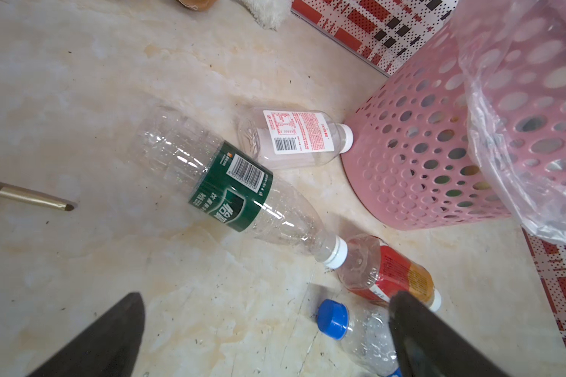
If we only count the gripper's forward direction, how far is the red bottle at (390,268) from the fingertips? Write numbers in words.
=> Thirteen centimetres
Is the red bottle at (390,268) on the left or right of the gripper as seen in the photo?
=> Right
Exercise: find the lateral displacement from the fingertips to the pink-label bottle at (296,139). Write numbers in words.
=> Right three centimetres
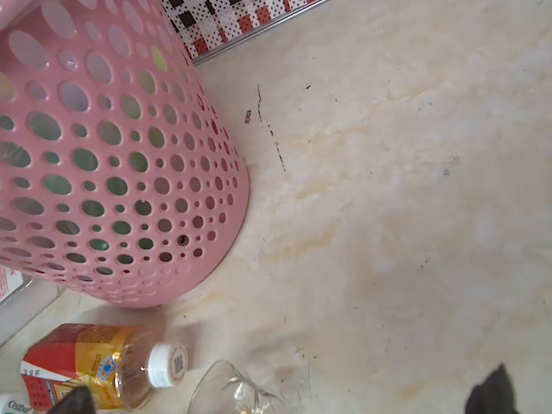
If we only count the gripper's forward direction, how far is the pink bin at (105,145) from the fingertips? Write numbers in words.
=> Fifteen centimetres
Is the pink bin at (105,145) on the left or right of the gripper as seen in the photo?
=> Left
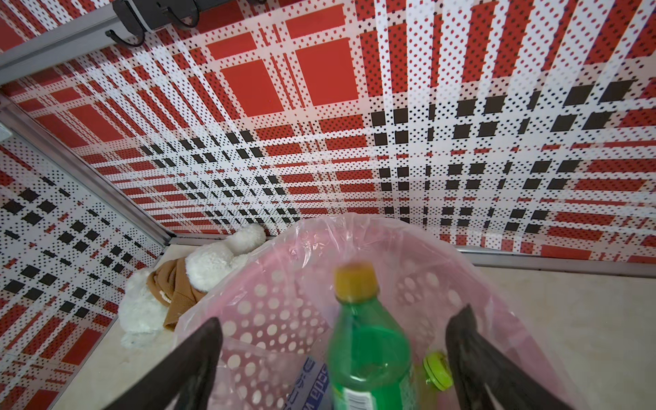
If we only count the gripper's forward direction, how far is the pink bin at (283,284) from the fingertips? Write numbers in words.
=> Twelve centimetres
Is the pink bin at (283,284) on the left or right of the gripper as seen in the photo?
=> Left
